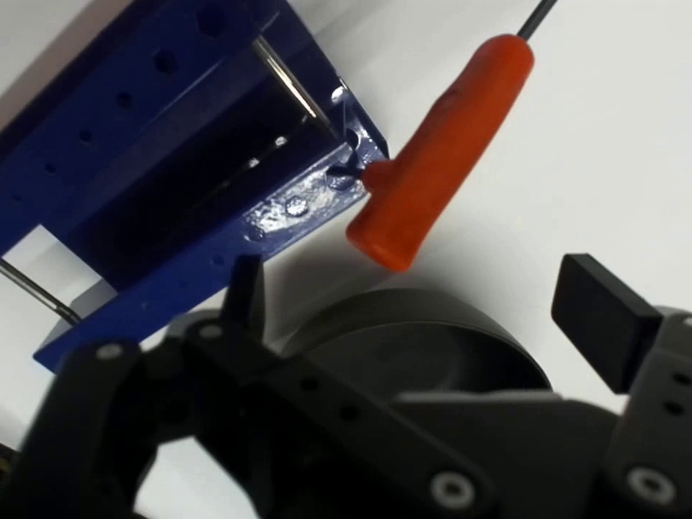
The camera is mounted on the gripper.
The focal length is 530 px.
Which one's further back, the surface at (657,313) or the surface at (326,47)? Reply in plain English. Probably the surface at (326,47).
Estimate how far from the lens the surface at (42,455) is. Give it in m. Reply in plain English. Its depth is about 0.077 meters.
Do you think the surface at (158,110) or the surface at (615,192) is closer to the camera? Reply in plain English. That's the surface at (158,110).
